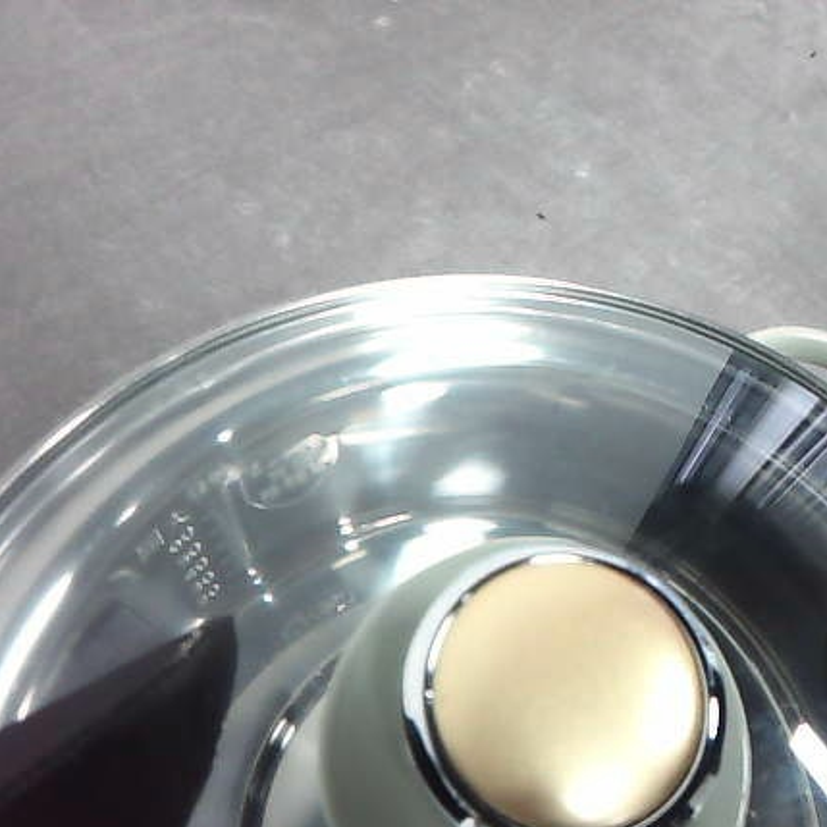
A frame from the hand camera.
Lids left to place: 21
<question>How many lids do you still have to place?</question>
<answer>21 lids</answer>
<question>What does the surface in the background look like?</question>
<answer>It is a plain grey surface with a few small dark specks on it.</answer>
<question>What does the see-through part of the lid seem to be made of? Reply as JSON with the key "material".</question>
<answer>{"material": "glass"}</answer>
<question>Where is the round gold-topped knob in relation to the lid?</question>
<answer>On top of the lid</answer>
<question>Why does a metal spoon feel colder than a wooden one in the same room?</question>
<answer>Metal conducts heat away from your hand faster than wood does.</answer>
<question>What's the distance between the gripper's fingertips and the knob at pixel [569, 704]? Tell me briefly.</question>
<answer>About 12 mm.</answer>
